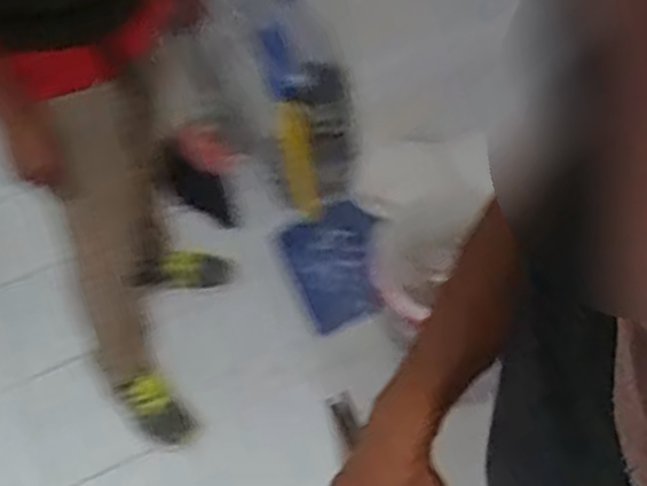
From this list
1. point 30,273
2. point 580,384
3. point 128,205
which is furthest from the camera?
point 30,273

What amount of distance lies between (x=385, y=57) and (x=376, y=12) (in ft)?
0.384

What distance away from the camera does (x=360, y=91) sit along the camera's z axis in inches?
72.39

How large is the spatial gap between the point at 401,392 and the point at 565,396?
227 mm

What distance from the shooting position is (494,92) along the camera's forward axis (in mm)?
2091

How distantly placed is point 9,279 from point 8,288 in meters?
0.023

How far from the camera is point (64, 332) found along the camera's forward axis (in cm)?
206.8

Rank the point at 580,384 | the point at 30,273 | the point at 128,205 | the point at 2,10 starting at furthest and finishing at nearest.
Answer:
1. the point at 30,273
2. the point at 128,205
3. the point at 2,10
4. the point at 580,384

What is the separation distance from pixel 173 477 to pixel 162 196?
65.6 centimetres

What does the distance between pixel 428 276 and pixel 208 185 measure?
2.424 ft

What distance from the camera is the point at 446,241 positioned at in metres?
1.486

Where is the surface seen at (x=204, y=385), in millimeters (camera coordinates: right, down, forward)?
(-252, 302, 1699)

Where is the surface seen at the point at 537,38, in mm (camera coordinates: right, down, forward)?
(556, -531, 2090)

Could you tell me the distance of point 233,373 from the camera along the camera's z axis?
1.725 meters

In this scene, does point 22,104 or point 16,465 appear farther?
point 16,465

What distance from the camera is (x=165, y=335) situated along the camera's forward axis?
1.732 m

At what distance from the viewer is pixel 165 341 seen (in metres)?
1.723

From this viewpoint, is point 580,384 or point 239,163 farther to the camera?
point 239,163

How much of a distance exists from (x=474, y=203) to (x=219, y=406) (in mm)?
683

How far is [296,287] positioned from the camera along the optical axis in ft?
6.039

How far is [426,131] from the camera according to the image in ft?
6.707

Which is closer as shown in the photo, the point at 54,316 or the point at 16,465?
the point at 16,465

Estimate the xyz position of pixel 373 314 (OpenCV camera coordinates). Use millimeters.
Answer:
(114, 161, 1813)
